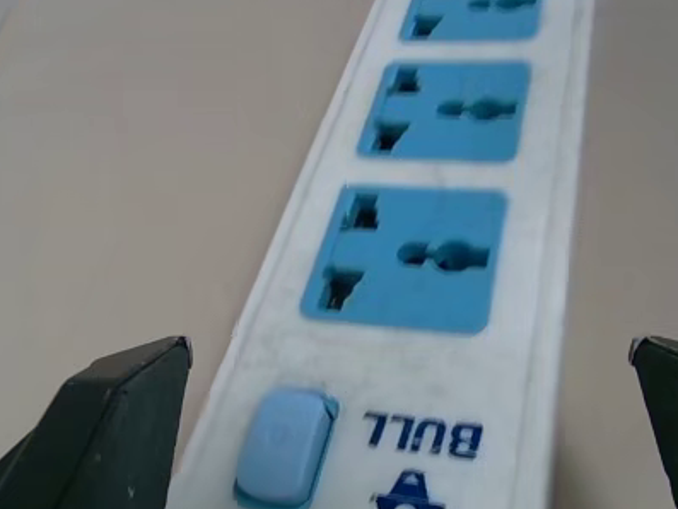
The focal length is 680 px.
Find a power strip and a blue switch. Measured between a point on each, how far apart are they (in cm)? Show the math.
Power strip: at (364, 479), depth ≈ 10.1 cm
Blue switch: at (284, 450), depth ≈ 10.3 cm
Gap in the image plane ≈ 1.3 cm
Depth gap = 10.3 - 10.1 = 0.2 cm
Distance = sqrt(gap in the image plane^2 + depth gap^2) = sqrt(1.3^2 + 0.2^2) = 1.3 cm
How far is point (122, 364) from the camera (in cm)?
8.7
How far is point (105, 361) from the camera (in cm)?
9.0
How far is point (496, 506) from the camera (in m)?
0.10
